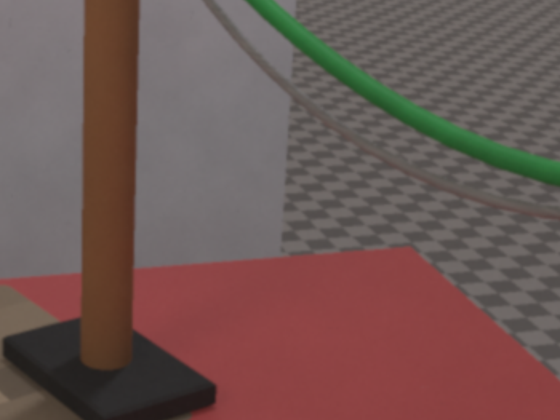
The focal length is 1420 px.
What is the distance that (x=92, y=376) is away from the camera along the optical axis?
0.762 metres

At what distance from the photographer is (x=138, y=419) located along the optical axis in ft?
2.420

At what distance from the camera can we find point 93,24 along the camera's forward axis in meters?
0.705

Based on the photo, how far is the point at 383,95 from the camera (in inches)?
22.28

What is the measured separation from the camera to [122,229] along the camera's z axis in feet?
2.442

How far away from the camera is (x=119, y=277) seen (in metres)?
0.753

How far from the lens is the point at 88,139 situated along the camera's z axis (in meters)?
0.728

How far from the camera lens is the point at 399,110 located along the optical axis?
559 mm

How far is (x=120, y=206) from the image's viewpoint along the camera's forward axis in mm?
739
